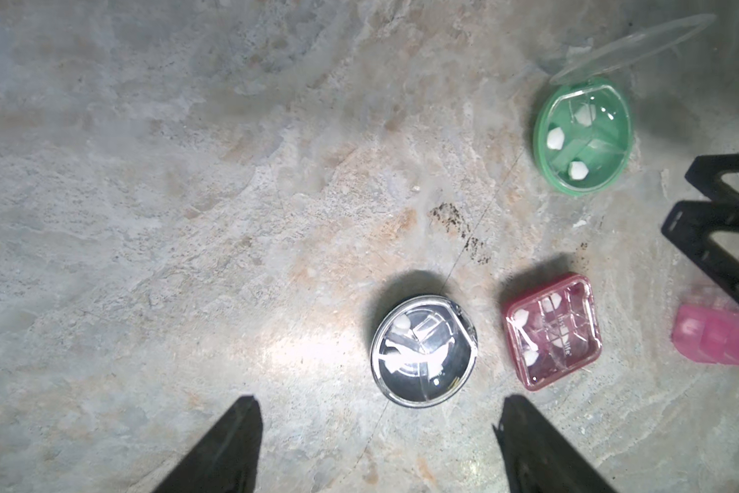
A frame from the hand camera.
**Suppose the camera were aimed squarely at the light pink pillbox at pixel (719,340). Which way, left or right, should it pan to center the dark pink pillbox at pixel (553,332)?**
Left

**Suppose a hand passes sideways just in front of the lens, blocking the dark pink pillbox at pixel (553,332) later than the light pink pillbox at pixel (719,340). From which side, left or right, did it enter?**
Right

